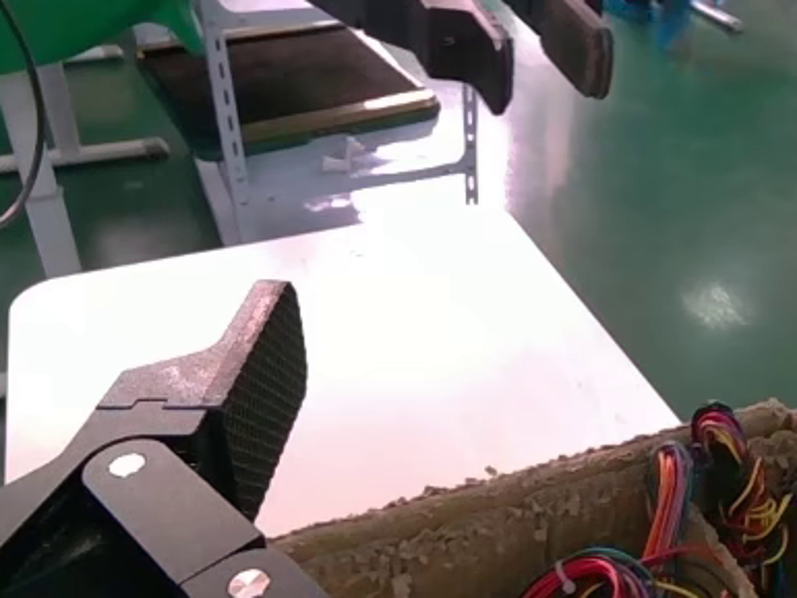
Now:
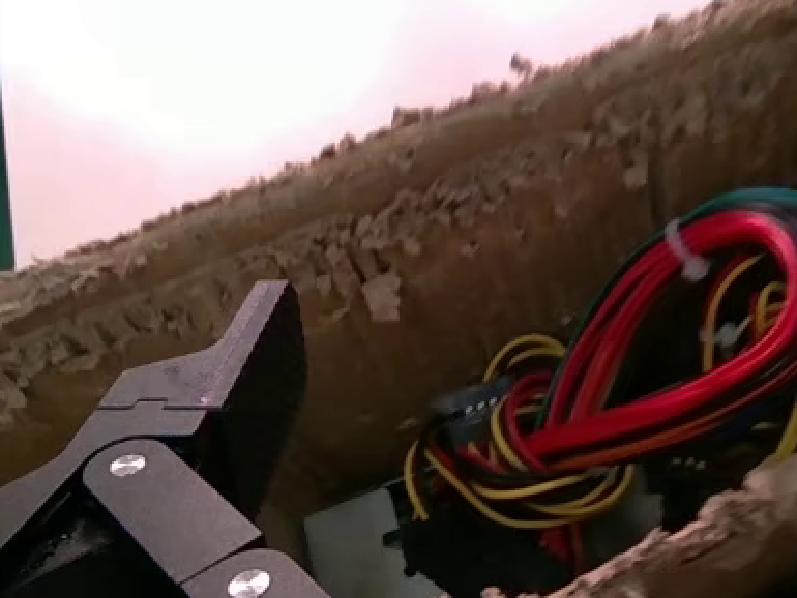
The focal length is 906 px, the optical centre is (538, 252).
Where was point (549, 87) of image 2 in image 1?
[505, 484]
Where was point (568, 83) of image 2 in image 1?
[514, 483]
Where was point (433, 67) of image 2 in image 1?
[371, 430]
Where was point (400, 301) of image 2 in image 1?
[409, 590]
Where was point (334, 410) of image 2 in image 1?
out of view
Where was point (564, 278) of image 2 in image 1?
[493, 589]
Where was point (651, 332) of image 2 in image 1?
out of view
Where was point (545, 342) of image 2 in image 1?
out of view
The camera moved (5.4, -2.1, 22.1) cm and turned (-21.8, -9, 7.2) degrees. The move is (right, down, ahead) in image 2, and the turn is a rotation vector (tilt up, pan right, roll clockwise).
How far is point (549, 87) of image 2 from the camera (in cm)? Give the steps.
Same point in image 1: (505, 484)
Lens distortion: small
Without the rotation = (505, 484) rotated by (21.8, 9, -7.2) degrees = (656, 128)
Disparity in x = 656 - 549 = 107 px
Pixels from centre = 656 - 538 = 118 px
Depth = (focal length · move right - pixels from centre · move ahead) / disparity = (906 · 5.4 - 118 · 22.1) / 107 = (4892.4 - 2607.8) / 107 = 2284.6 / 107 = 21.4 cm
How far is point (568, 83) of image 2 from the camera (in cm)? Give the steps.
Same point in image 1: (514, 483)
Lens distortion: small
Without the rotation = (514, 483) rotated by (21.8, 9, -7.2) degrees = (664, 126)
Disparity in x = 664 - 568 = 96 px
Pixels from centre = 664 - 538 = 126 px
Depth = (focal length · move right - pixels from centre · move ahead) / disparity = (906 · 5.4 - 126 · 22.1) / 96 = (4892.4 - 2784.6) / 96 = 2107.8 / 96 = 22.0 cm
